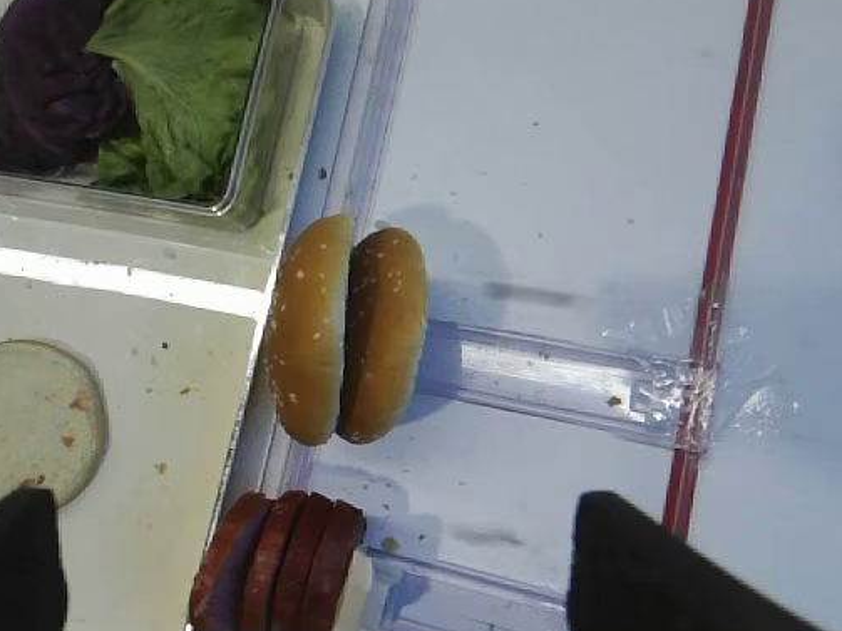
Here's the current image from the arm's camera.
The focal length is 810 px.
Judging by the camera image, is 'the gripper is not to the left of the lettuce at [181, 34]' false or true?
True
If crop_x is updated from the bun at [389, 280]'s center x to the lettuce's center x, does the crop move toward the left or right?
Left
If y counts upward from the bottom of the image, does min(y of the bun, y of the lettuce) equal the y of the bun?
Yes
